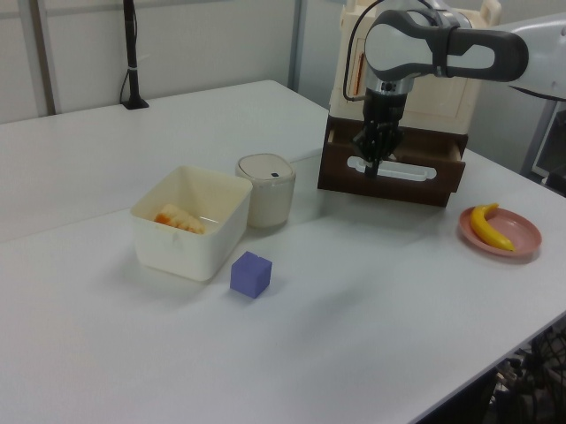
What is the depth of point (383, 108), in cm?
95.1
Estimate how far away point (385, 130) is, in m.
1.00
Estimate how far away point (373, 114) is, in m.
0.96
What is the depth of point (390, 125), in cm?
100.5
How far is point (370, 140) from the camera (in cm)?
100.1
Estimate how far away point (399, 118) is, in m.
0.97
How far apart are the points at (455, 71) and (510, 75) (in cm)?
7.3
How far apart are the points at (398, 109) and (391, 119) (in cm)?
2.2
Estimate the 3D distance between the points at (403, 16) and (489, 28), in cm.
13.4
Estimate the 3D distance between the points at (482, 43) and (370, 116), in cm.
31.3
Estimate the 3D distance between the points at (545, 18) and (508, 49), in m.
0.06
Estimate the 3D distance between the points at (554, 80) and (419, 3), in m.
0.28
